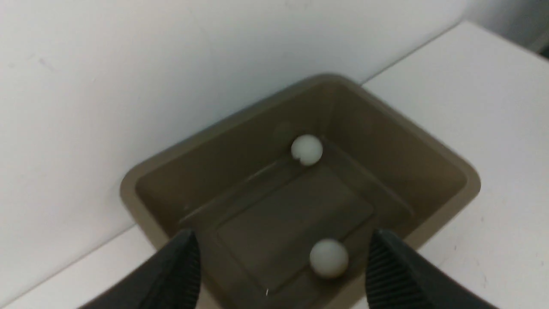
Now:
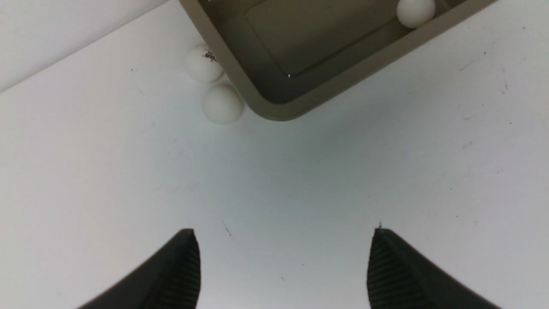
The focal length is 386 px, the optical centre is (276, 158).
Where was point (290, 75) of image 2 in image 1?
[268, 292]
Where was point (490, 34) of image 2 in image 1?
[453, 226]
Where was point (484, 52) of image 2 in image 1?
[453, 245]
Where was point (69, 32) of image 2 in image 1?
[24, 273]
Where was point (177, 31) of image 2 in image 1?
[144, 255]
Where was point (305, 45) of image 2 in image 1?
[279, 255]
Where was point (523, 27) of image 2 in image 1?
[481, 216]
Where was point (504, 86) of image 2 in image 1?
[482, 279]
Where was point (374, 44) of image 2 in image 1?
[347, 248]
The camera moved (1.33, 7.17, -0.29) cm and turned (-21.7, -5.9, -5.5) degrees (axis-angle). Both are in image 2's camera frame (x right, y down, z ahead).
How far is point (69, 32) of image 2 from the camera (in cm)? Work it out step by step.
In image 1: (24, 273)
Lens distortion: small
Without the rotation = (24, 273) rotated by (21.7, 5.9, 5.5) degrees = (81, 101)
Parallax in y = 101 − 32 = 69 px
Pixels from centre = 101 − 158 = -57 px
Depth = (focal length × move down − pixels from centre × move ahead) ÷ parallax = (386 × 7.17 − (-57) × (-0.29)) ÷ 69 = (2767.62 − 16.53) ÷ 69 = 2751.09 ÷ 69 = 39.9 cm
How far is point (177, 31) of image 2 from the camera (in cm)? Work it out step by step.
In image 1: (144, 255)
Lens distortion: small
Without the rotation = (144, 255) rotated by (21.7, 5.9, 5.5) degrees = (188, 95)
Parallax in y = 95 − 31 = 64 px
Pixels from centre = 95 − 158 = -63 px
Depth = (focal length × move down − pixels from centre × move ahead) ÷ parallax = (386 × 7.17 − (-63) × (-0.29)) ÷ 64 = (2767.62 − 18.27) ÷ 64 = 2749.35 ÷ 64 = 43.0 cm
